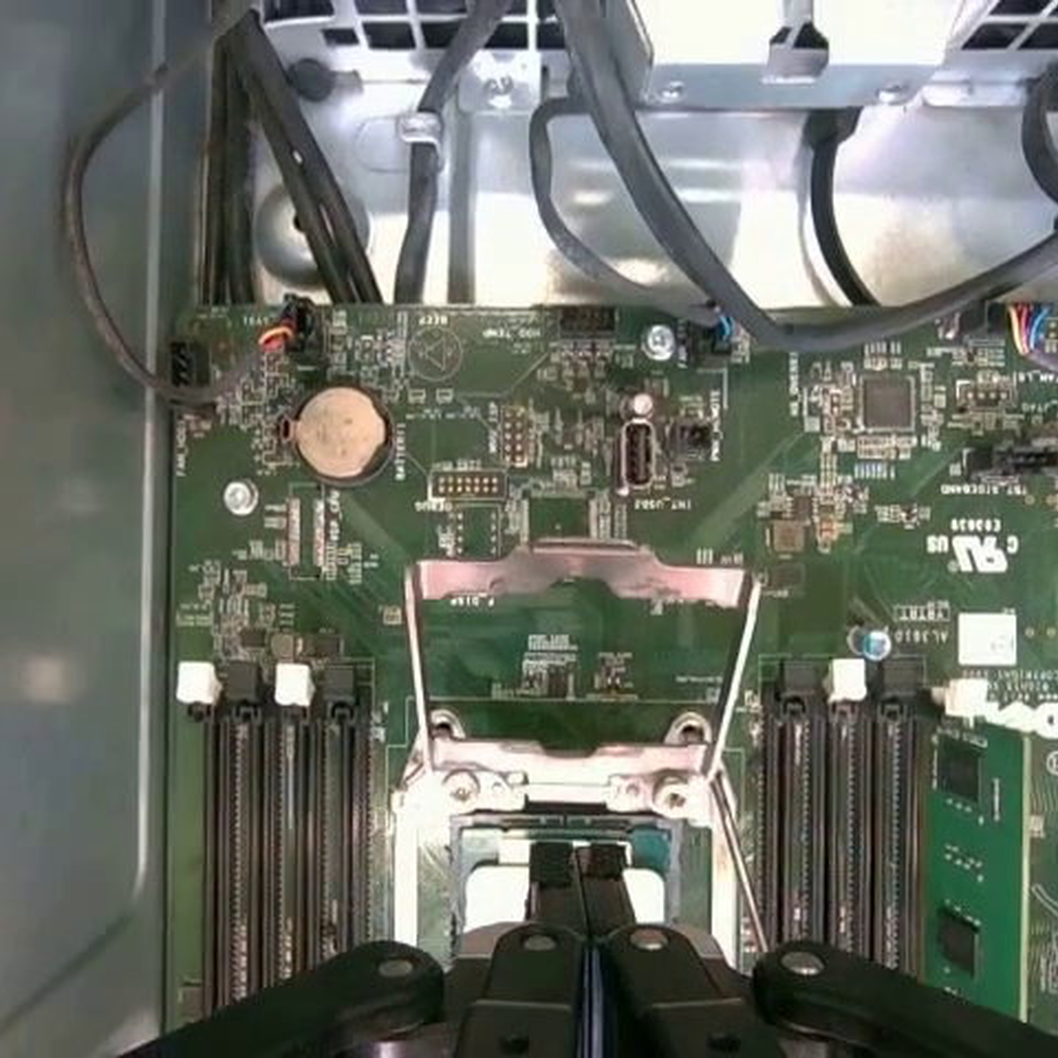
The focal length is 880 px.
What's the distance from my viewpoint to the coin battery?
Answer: around 193 millimeters
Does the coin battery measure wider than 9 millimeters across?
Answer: yes
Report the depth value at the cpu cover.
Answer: around 189 millimeters
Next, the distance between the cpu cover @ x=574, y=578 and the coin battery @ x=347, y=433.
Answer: around 59 millimeters
